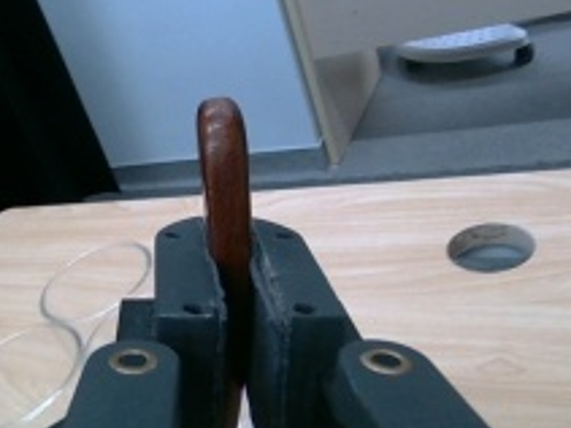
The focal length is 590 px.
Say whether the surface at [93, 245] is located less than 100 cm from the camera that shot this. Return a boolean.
True
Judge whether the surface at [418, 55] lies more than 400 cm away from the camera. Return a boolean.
False
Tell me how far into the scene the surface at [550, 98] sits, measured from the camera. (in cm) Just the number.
169.5
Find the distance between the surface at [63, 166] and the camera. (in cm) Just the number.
166.6
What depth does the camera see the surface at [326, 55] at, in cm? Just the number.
157.6
